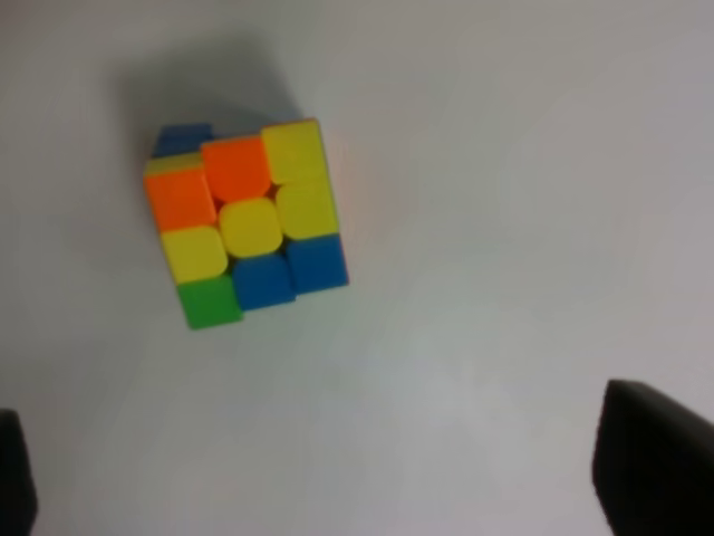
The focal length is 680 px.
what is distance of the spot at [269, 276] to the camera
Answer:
0.220 metres
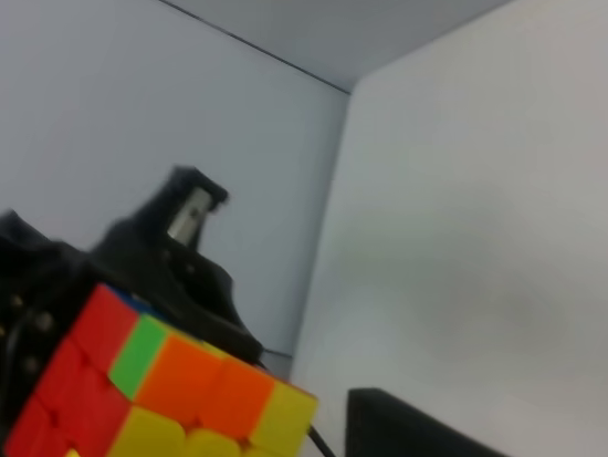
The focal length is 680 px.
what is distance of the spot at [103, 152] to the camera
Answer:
0.875 metres
